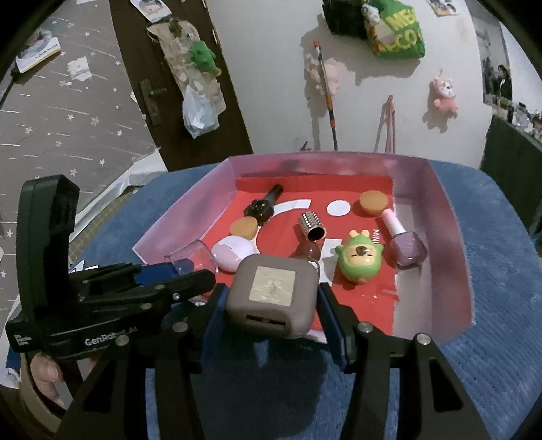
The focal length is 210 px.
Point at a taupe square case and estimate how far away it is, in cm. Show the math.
Position in the image: (272, 294)
Edge pixels: (230, 290), (315, 301)
Size in the image = √((315 − 230)² + (301 − 290)²) = 86 px
True size ≈ 4.6 cm
Depth = focal length × true size ÷ size in the image = 210 × 4.6 ÷ 86 = 11.2 cm
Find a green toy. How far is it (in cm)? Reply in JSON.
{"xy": [359, 259], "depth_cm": 16.7}
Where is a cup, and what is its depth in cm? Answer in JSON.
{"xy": [189, 257], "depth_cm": 15.9}
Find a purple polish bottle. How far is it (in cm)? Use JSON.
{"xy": [404, 245], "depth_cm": 17.7}
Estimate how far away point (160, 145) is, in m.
0.829
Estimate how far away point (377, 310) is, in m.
0.158
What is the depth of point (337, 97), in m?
1.045
